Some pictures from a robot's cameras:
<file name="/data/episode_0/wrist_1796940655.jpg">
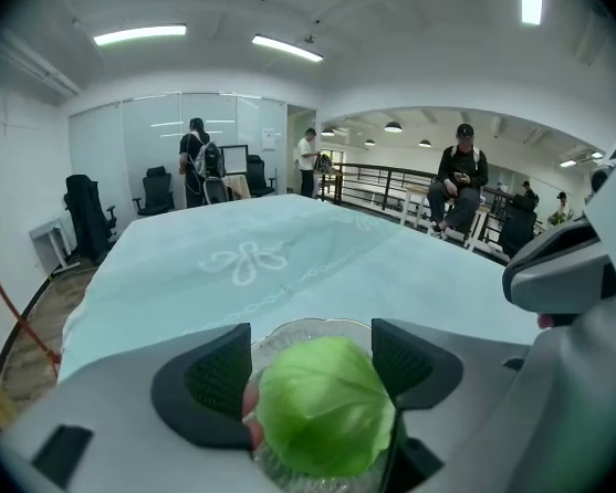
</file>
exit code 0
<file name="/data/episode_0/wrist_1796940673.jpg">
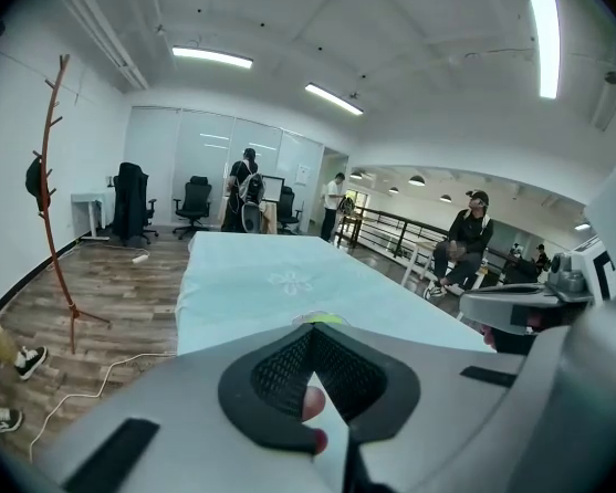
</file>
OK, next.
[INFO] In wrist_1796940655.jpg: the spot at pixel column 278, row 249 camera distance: 33.9cm
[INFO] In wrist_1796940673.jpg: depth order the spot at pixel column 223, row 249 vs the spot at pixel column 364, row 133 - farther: the spot at pixel column 364, row 133
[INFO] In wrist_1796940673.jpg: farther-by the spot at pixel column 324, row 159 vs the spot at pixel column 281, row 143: 116.0cm
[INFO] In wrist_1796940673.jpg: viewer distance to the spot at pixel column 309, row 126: 332.8cm
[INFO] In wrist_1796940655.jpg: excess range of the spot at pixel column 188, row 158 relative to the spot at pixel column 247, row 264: 114.7cm
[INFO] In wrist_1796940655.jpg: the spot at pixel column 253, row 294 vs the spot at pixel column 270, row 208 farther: the spot at pixel column 270, row 208
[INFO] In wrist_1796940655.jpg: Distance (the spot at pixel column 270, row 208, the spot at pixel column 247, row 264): 38.2cm
